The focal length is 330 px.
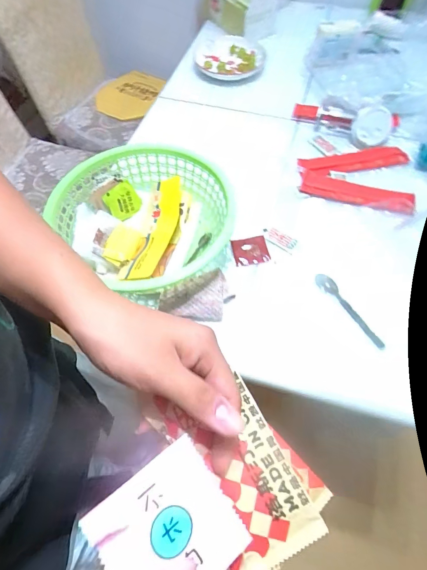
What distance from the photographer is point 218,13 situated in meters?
1.07

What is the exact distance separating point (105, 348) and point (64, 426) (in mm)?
225

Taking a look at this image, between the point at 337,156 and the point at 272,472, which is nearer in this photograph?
the point at 272,472

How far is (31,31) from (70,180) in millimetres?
982

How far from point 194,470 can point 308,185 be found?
0.66m

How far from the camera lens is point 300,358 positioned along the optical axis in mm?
556

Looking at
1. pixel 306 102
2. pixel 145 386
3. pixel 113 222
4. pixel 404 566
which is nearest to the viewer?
pixel 145 386

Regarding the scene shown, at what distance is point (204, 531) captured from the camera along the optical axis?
0.568 ft

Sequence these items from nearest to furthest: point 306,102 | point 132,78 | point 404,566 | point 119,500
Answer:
point 119,500, point 306,102, point 404,566, point 132,78

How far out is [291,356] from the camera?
0.56 meters

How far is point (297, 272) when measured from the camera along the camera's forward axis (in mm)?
615

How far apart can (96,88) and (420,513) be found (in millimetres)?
2067

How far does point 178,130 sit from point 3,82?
1.00 meters

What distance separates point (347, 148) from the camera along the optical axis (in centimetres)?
77.7

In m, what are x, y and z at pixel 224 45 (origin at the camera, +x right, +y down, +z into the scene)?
(0.033, -0.728, 1.003)

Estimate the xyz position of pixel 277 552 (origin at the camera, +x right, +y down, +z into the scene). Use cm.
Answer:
(4.0, 16.7, 20.6)

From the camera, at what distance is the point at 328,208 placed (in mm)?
709

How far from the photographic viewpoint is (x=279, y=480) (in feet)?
0.71

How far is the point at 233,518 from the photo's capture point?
18.0cm

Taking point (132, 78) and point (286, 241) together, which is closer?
point (286, 241)

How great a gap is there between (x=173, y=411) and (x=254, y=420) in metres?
0.06

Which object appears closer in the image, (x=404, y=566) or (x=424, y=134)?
(x=424, y=134)

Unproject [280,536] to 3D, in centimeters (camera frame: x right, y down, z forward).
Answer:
(4.2, 15.9, 20.9)
